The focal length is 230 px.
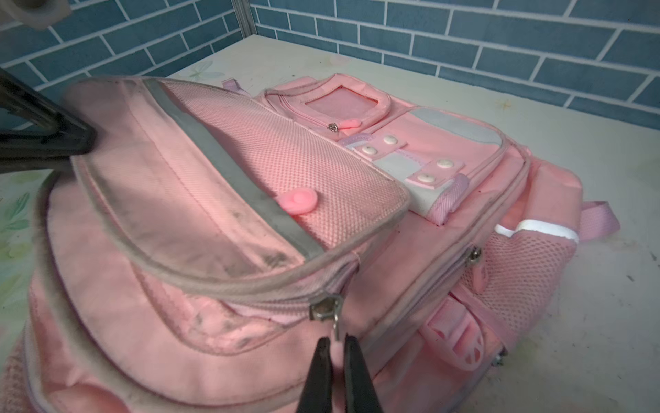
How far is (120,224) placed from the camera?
0.096 metres

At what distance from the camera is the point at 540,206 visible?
189 mm

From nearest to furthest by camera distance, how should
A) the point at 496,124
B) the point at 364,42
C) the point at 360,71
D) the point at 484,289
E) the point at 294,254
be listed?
the point at 294,254 → the point at 484,289 → the point at 496,124 → the point at 360,71 → the point at 364,42

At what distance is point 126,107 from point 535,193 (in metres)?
0.325

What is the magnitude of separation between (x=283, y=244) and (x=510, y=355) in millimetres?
199

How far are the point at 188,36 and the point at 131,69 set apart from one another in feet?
0.518

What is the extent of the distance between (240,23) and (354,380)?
2.848ft

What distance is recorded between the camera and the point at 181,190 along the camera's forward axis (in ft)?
0.384

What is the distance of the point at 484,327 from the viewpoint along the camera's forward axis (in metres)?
0.141

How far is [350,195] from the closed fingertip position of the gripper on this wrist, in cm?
7.3

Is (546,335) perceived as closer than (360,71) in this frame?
Yes

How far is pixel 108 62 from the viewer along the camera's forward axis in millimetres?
496

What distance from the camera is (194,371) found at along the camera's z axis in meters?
0.091

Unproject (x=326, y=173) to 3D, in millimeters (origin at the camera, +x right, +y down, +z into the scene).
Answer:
(-6, -24, 144)

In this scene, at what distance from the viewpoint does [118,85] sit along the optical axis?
186mm

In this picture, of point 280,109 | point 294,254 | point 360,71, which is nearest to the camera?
point 294,254

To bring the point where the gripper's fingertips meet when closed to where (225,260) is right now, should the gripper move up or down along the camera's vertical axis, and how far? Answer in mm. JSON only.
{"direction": "up", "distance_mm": 34}

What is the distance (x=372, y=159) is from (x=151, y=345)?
179 millimetres

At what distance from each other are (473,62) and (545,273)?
41.2cm

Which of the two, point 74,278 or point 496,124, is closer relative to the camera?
point 74,278

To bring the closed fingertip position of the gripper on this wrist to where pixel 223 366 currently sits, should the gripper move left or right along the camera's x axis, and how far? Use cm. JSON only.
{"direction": "left", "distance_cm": 4.4}

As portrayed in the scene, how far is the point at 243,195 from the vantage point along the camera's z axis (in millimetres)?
116

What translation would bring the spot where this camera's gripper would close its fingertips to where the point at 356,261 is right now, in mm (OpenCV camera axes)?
(10, -32, 9)

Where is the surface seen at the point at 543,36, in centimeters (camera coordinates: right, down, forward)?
(30.9, -25.0, 34.5)

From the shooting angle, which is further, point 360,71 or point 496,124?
point 360,71

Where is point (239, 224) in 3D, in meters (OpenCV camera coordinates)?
(-0.043, 0.004, 0.104)

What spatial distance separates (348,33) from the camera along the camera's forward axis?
1.724 feet
